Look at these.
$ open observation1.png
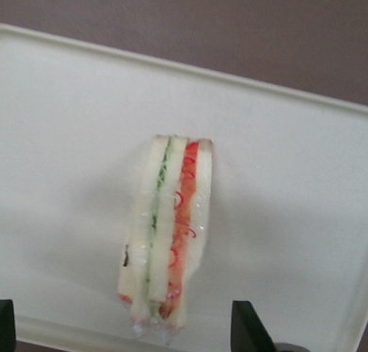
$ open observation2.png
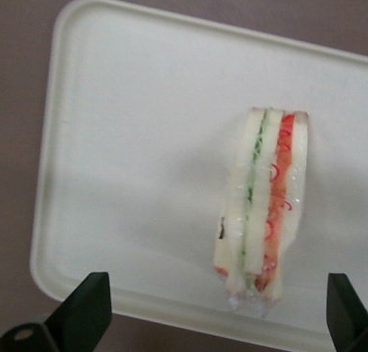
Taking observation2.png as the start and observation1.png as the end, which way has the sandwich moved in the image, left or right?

left

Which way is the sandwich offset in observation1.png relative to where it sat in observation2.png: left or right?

left

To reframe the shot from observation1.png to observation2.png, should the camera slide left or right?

left

